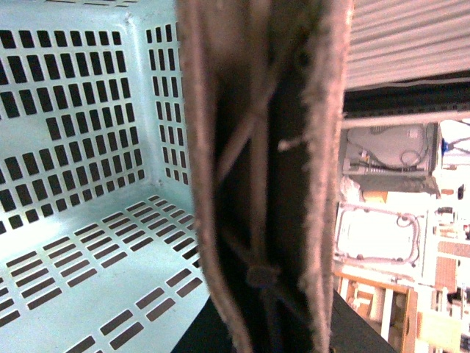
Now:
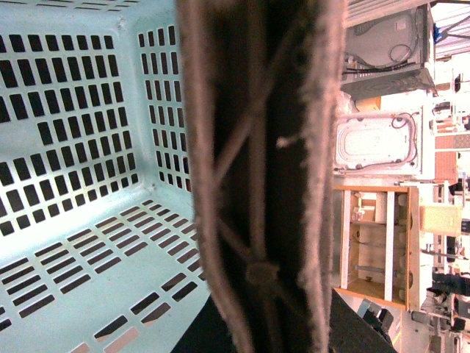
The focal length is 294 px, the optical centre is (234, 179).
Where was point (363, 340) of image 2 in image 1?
on the gripper
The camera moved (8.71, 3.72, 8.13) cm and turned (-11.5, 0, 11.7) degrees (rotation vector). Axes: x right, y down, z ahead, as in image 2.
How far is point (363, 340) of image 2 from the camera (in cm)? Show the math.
In image 1: it moves with the camera, so can't triangulate
Depth: about 6.5 cm
